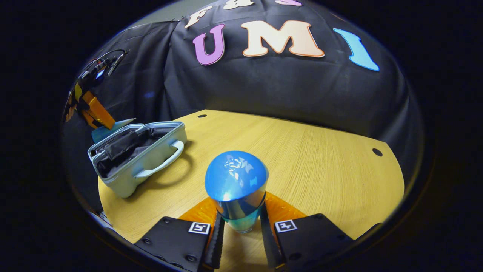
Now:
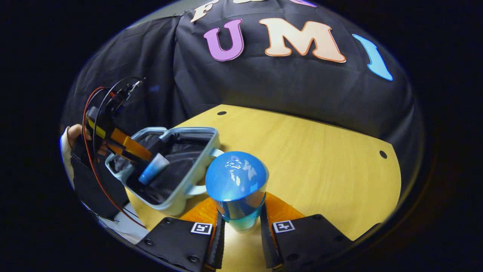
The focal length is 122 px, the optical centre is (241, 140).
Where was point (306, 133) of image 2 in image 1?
[282, 131]
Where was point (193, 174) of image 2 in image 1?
[144, 158]
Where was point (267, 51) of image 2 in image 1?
[244, 52]
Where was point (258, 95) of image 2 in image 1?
[237, 97]
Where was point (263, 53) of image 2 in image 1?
[242, 54]
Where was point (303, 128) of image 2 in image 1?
[280, 127]
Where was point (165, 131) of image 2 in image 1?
[141, 126]
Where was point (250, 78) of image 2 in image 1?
[229, 80]
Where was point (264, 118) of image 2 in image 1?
[240, 119]
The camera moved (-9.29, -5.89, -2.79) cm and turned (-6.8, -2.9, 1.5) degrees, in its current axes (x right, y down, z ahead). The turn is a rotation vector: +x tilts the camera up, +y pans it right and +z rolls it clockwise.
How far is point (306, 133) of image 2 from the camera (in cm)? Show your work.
Same point in image 1: (282, 131)
Lens distortion: too large to triangulate
Depth ≈ 44.6 cm
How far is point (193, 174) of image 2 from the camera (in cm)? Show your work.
Same point in image 1: (144, 158)
Lens distortion: too large to triangulate
Depth ≈ 25.0 cm
